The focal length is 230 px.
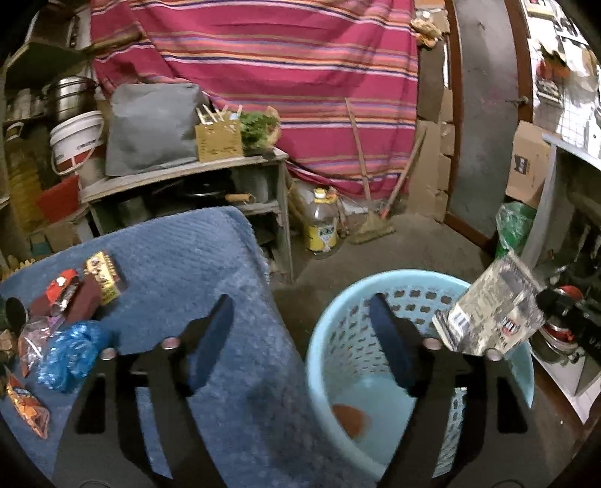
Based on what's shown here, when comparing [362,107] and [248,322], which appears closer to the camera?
[248,322]

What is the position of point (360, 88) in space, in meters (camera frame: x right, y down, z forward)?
(0.341, -0.863, 1.091)

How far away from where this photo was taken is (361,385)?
327 millimetres

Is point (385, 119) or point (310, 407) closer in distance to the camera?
point (310, 407)

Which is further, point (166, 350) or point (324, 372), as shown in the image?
point (324, 372)

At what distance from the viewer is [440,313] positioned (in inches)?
8.36

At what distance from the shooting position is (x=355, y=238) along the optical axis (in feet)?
4.170

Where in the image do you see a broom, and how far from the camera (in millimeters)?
[371,224], 1307 millimeters

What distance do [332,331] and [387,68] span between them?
4.791 feet

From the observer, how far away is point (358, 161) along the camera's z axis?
127.1cm

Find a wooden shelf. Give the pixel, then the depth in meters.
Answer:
[183,169], 0.646 meters

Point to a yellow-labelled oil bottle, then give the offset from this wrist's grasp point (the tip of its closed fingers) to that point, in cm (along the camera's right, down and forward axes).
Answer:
[320, 224], offset (9.6, -10.4, 95.7)

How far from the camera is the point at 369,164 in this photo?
4.266 ft

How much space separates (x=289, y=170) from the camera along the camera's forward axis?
1.188 meters

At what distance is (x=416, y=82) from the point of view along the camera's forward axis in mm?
1097

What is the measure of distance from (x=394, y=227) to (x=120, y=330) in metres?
1.455

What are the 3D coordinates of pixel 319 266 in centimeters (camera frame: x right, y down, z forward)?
(9.0, 13.0, 109.8)

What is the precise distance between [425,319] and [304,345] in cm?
55.8

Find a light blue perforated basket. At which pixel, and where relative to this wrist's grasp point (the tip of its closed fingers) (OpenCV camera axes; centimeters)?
(330, 330), offset (2.8, 4.9, 7.2)

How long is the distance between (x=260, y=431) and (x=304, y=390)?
0.048 metres

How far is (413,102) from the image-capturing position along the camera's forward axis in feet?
3.833
